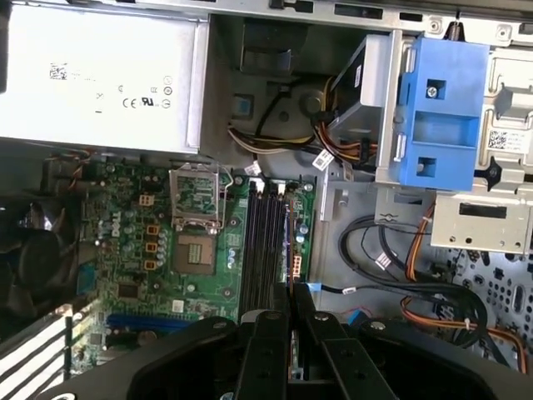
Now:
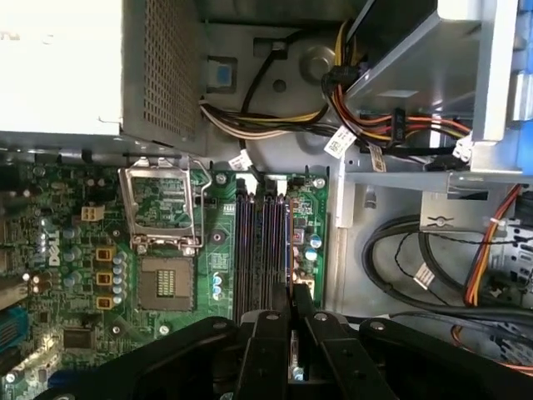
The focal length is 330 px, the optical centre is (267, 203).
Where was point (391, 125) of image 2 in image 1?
[359, 149]
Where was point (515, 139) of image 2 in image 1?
[398, 167]
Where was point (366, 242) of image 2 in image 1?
[341, 233]
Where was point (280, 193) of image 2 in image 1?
[280, 193]
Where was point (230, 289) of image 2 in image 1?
[240, 261]
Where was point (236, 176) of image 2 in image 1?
[250, 179]
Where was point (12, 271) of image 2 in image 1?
[85, 238]
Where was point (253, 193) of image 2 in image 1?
[261, 192]
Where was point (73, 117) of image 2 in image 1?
[175, 144]
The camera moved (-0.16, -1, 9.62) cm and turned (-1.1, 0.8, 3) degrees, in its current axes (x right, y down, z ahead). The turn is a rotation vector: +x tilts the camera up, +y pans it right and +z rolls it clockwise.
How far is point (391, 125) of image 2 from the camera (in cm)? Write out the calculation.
Match in image 1: (359, 149)
Lens distortion: small
Corrected for the turn = (359, 149) rotated by (1.1, -0.8, -3) degrees = (351, 138)
Parallax in x = 351 - 391 = -40 px
Pixels from centre = 351 - 267 = 84 px
Depth = (focal length * move right - pixels from centre * move ahead) / parallax = (330 * (-0.16) - 84 * 9.62) / (-40) = (-52.8 - 808.08) / (-40) = -860.88 / (-40) = 21.5 cm
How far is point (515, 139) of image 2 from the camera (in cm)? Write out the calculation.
Match in image 1: (398, 167)
Lens distortion: small
Corrected for the turn = (398, 167) rotated by (1.1, -0.8, -3) degrees = (391, 154)
Parallax in x = 391 - 515 = -124 px
Pixels from centre = 391 - 267 = 124 px
Depth = (focal length * move right - pixels from centre * move ahead) / parallax = (330 * (-0.16) - 124 * 9.62) / (-124) = (-52.8 - 1192.88) / (-124) = -1245.68 / (-124) = 10.0 cm
